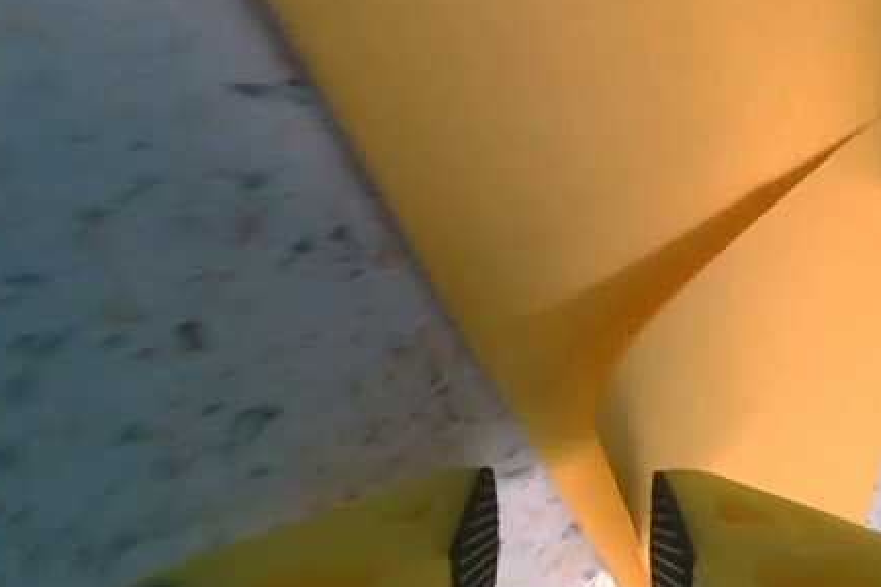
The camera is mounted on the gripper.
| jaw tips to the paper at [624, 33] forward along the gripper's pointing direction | 23 mm. |
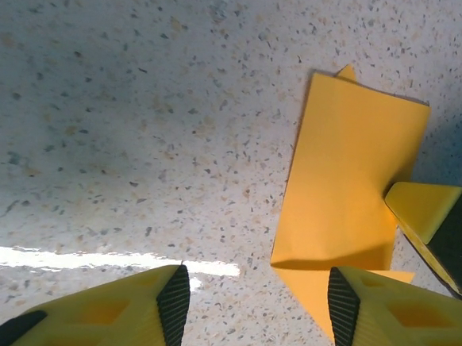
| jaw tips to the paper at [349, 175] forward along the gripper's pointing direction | 89 mm. |
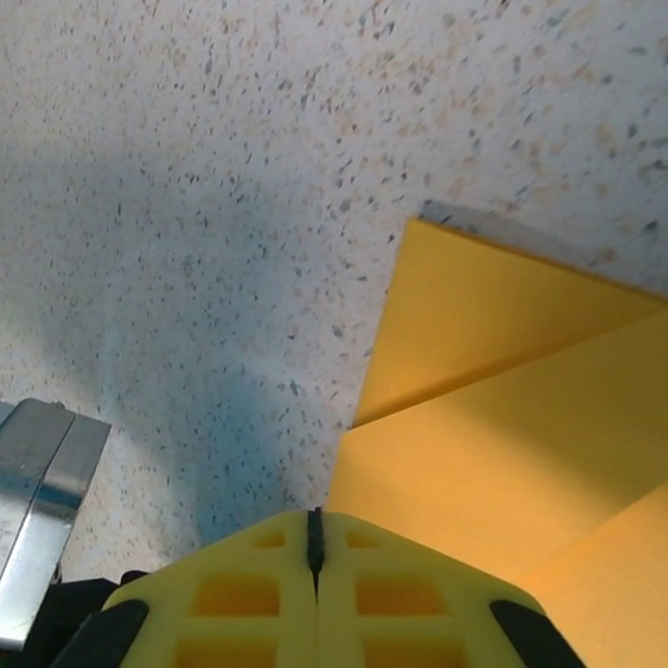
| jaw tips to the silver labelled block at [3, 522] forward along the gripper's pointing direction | 16 mm. |
